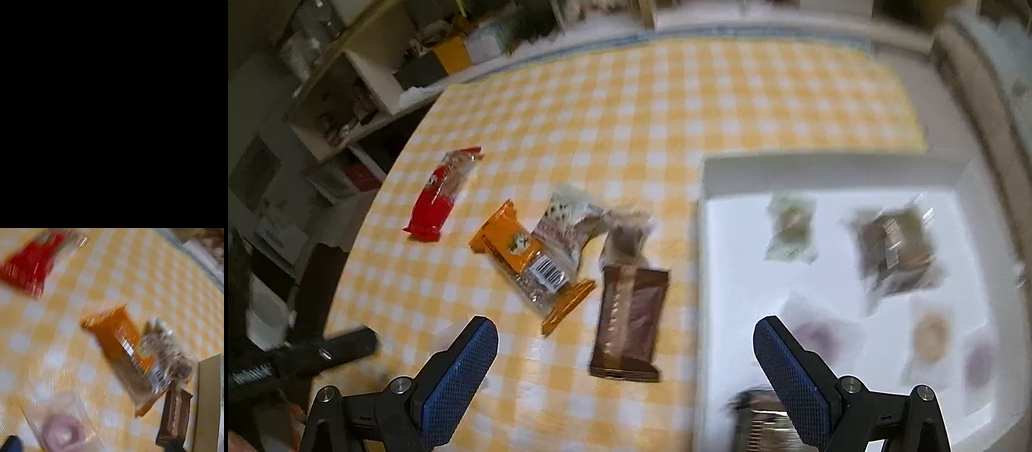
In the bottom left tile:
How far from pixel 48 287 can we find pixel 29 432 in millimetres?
184

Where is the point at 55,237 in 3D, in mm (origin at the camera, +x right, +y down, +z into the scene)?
(-85, -170, 299)

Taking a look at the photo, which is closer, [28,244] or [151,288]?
[28,244]

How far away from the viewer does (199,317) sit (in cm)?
44.8

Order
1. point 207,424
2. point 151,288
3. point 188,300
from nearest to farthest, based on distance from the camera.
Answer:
point 207,424 → point 151,288 → point 188,300

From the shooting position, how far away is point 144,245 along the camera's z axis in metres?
0.42

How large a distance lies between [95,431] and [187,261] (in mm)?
474

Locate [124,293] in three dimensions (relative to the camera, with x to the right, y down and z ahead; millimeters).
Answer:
(21, -76, 339)

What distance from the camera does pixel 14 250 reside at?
25.4cm

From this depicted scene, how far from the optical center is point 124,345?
28.3 centimetres

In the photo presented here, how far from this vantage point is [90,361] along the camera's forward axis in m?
0.27

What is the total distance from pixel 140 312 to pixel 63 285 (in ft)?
0.44

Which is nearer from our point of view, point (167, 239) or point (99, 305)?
point (99, 305)

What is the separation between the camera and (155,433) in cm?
28.8

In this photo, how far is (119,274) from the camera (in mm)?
348

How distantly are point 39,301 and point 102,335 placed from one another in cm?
9.5

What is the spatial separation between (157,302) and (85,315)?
158 mm

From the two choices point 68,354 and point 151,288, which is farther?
point 151,288

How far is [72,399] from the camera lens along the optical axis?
0.769ft

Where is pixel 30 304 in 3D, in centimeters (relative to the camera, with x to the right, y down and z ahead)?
(-10.0, -4.8, 24.4)

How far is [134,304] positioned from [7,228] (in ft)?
0.79

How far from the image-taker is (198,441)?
29.5cm

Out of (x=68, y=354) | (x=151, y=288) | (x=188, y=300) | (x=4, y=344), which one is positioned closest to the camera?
(x=4, y=344)
